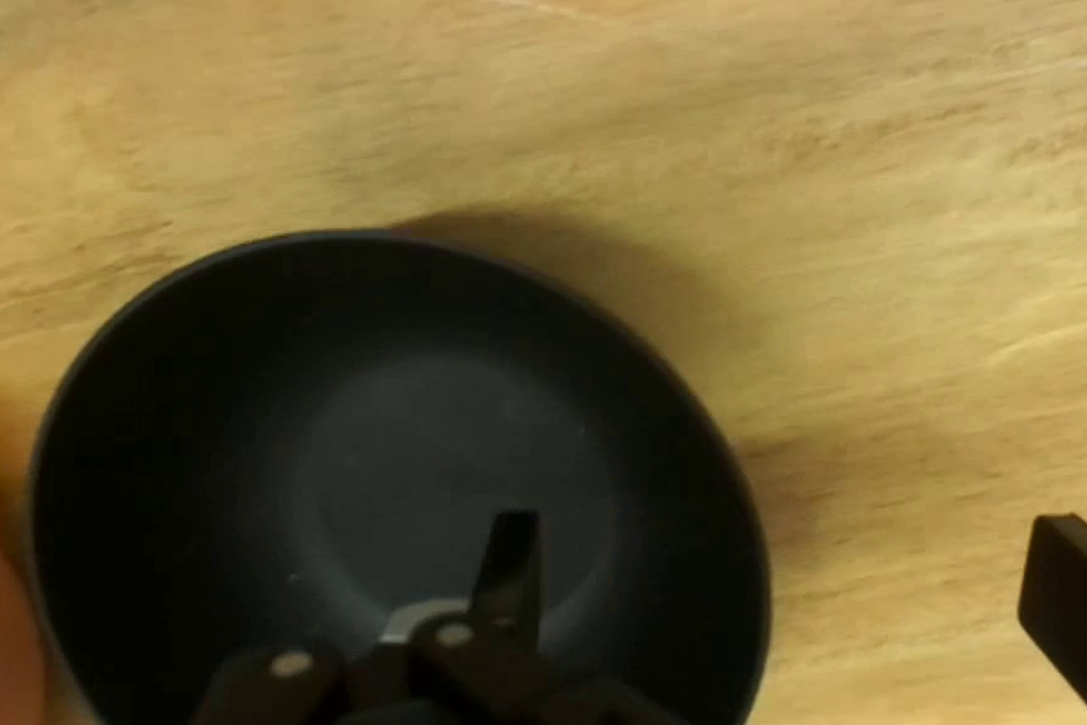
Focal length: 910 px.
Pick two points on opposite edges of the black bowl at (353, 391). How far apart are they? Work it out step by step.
Real size ≈ 16.6 cm
Edge pixels: (29, 520), (738, 473)
Size in pixels = √((738 - 29)² + (520 - 473)²) = 711 px
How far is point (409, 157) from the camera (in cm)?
23.8
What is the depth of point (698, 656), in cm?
23.8
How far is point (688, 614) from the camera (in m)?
0.243
